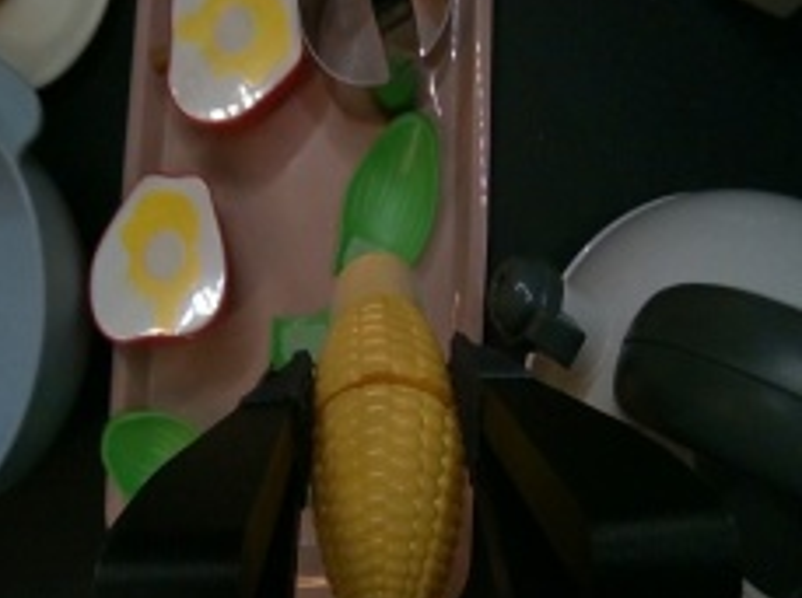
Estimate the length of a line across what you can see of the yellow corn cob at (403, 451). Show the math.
Actual span ≈ 3.1 cm
Edges: (316, 451), (460, 451)
Apparent span = 460 − 316 = 144 px
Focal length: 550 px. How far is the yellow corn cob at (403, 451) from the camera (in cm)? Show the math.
Distance = focal length × actual span ÷ apparent span = 550 × 3.1 ÷ 144 = 11.8 cm
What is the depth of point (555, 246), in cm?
21.8
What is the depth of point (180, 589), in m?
0.072
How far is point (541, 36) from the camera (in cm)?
22.5
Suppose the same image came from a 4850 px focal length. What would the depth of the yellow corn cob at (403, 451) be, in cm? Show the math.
Distance = focal length × actual span ÷ apparent span = 4850 × 3.1 ÷ 144 = 104.4 cm
